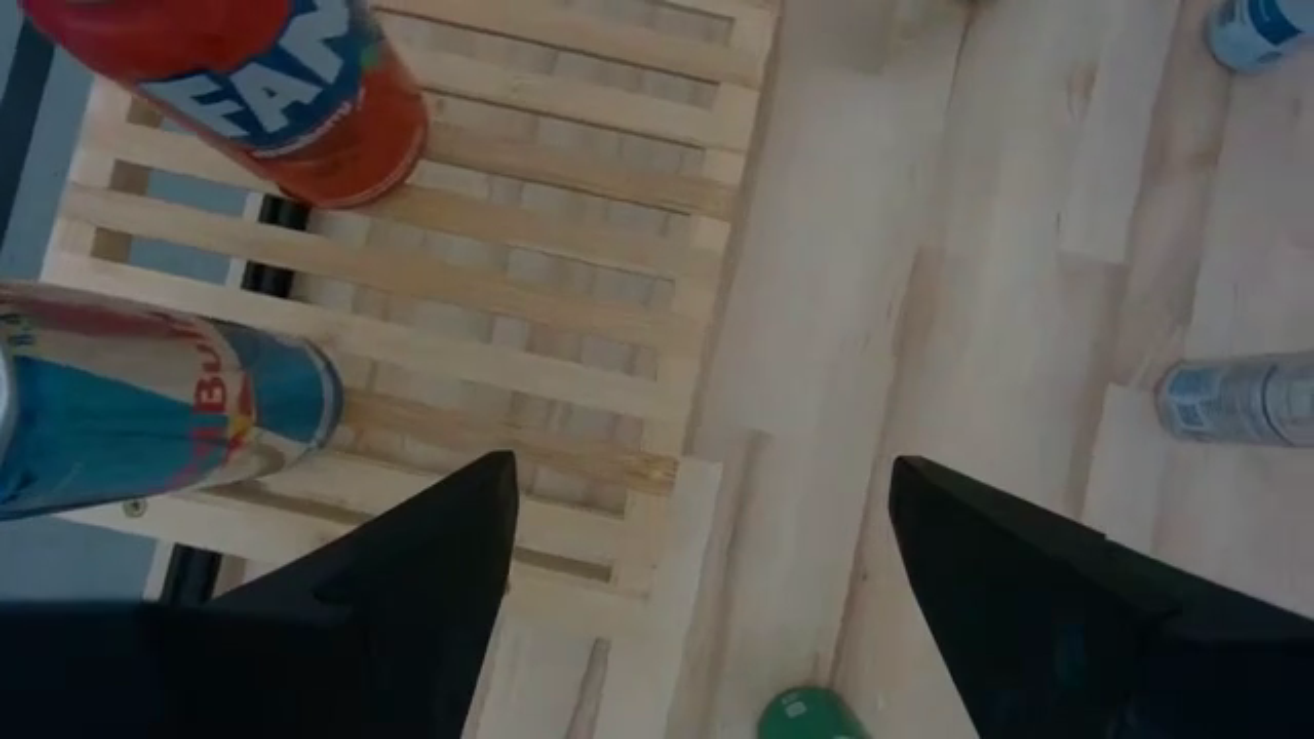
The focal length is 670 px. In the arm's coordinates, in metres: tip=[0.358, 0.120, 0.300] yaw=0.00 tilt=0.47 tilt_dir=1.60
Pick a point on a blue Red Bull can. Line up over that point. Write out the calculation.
Blue Red Bull can: at (161, 401)
Spot straight below the gripper: (687, 467)
Gap right in the picture: about -0.126 m
Gap up in the picture: about 0.019 m
Picture right, in the arm's axes = (cos(yaw), sin(yaw)) = (cos(0.00), sin(0.00)) = (1.000, 0.000)
Picture up, in the arm's axes = (-sin(yaw), cos(yaw)) = (0.000, 1.000)
Move = gap right * picture right + gap up * picture up = -0.126 * (1.000, 0.000) + 0.019 * (0.000, 1.000) = (-0.126, 0.019) m
New position = tip + move = (0.358, 0.120) + (-0.126, 0.019) = (0.232, 0.139) m
Length of the move = sqrt((-0.126)^2 + 0.019^2) = 0.127 m
Already lined up (within 0.02 m)? 0.127 >= 0.02, so no
